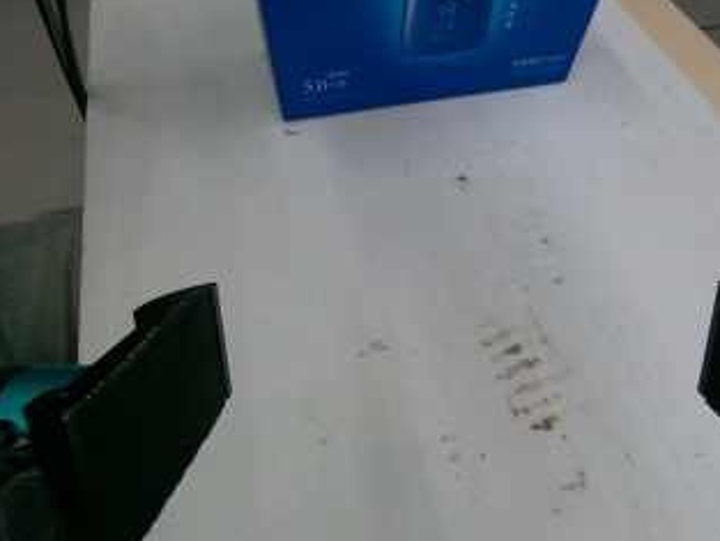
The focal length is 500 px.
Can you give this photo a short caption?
A blue box stands on a stained white tabletop in front of an open gripper.
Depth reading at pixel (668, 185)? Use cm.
35.3
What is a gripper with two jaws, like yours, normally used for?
It is used for grasping and holding objects so they can be moved.
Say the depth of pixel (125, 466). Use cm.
7.0
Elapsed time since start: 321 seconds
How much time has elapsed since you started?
321 seconds have elapsed since the start.
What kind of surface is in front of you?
A white tabletop with dark stains
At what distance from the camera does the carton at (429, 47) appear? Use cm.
35.9
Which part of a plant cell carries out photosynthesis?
The chloroplast
